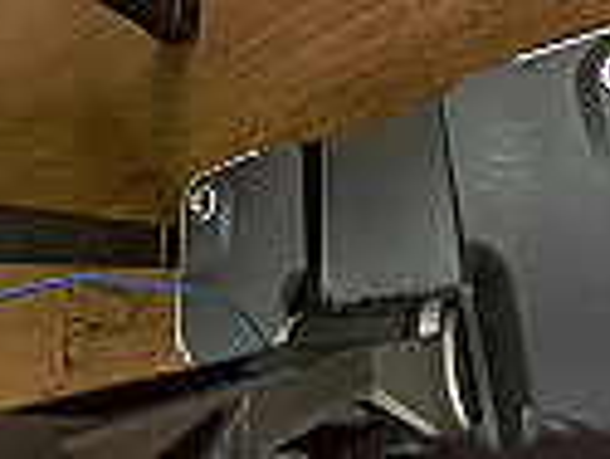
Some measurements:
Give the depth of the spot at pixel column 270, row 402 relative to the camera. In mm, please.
219 mm.

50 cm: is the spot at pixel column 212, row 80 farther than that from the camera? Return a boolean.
True

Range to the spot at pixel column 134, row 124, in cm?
100.9 cm.

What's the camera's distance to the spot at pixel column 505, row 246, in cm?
40.8 cm.

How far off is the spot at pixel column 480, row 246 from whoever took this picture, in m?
0.419 m.

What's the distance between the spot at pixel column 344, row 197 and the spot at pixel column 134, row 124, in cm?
64.5 cm.

